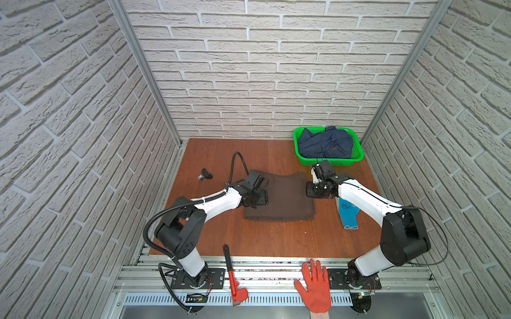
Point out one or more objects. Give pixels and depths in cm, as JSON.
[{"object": "navy blue trousers", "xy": [333, 143], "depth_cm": 112.9}]
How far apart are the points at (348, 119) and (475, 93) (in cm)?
58.0
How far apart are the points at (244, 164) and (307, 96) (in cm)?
52.1
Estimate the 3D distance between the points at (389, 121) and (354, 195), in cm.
69.2
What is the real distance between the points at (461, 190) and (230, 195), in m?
0.775
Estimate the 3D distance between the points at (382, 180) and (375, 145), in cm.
21.9
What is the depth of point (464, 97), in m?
0.644
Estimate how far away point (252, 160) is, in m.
1.135
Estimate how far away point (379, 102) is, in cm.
107.1
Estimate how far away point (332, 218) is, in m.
0.918
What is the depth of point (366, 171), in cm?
111.7
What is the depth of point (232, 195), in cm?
61.5
